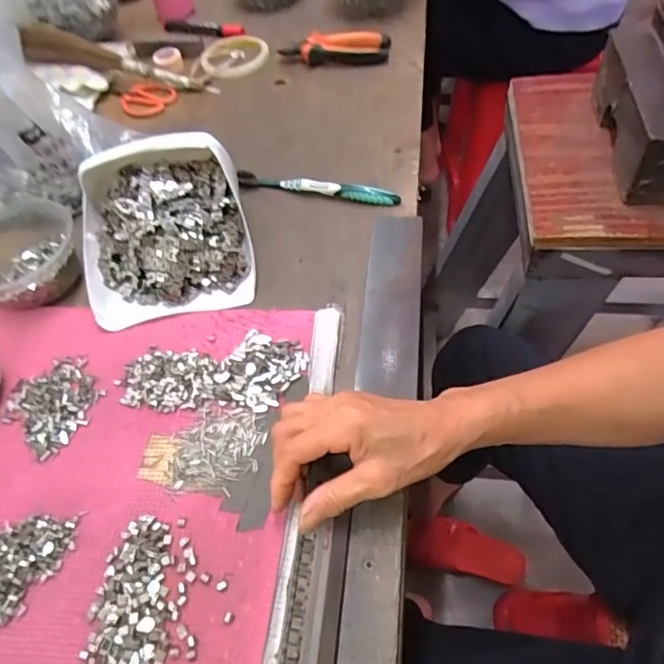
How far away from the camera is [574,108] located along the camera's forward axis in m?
0.648

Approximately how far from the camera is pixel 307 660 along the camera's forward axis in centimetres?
30.1

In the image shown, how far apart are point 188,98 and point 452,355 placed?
490 millimetres

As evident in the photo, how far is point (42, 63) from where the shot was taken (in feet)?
2.397

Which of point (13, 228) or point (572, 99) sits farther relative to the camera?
point (572, 99)

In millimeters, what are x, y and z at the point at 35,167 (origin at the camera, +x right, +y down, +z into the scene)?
(-302, -168, 532)

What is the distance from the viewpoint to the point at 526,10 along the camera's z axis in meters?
1.000

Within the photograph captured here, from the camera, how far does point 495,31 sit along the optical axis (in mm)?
1039

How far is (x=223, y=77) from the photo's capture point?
717mm

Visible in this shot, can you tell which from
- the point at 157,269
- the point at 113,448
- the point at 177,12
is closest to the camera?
the point at 113,448

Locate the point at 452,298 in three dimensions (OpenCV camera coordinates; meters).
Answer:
(0.261, -0.072, 1.124)

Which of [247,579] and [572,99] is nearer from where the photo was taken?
[247,579]

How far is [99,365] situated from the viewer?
449mm

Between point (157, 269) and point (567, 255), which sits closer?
point (157, 269)

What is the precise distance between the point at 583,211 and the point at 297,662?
1.608ft

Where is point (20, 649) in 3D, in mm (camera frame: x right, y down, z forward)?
(-197, 201, 330)

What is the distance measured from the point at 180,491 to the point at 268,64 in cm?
59.2

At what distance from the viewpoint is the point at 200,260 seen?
1.597 ft

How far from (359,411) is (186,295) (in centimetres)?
23.0

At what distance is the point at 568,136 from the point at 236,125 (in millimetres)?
401

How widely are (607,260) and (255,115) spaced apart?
451mm

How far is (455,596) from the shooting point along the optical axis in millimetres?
938

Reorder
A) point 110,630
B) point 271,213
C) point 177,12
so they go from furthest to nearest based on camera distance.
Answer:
1. point 177,12
2. point 271,213
3. point 110,630
